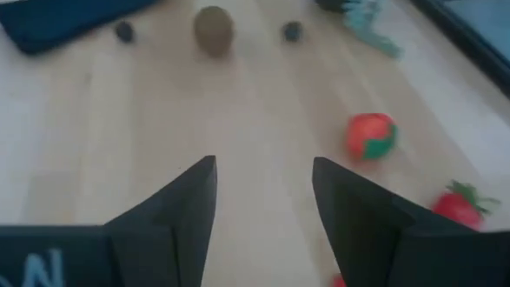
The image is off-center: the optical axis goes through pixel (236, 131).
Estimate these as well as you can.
Give the coordinates of the small dark berry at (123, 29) relative to where the fingertips meet when the gripper is closed, in cm, camera axes x forward, y left, z up.
25.4, 15.4, 14.9
